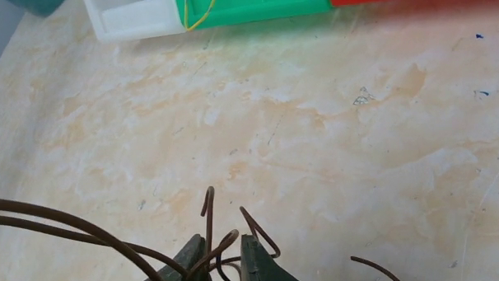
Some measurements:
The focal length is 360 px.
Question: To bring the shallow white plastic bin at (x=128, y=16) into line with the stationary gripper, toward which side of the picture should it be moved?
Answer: right

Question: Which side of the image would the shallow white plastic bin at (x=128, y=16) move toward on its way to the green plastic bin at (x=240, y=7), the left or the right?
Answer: right

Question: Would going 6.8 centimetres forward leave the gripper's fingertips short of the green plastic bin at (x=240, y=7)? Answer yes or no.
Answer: yes

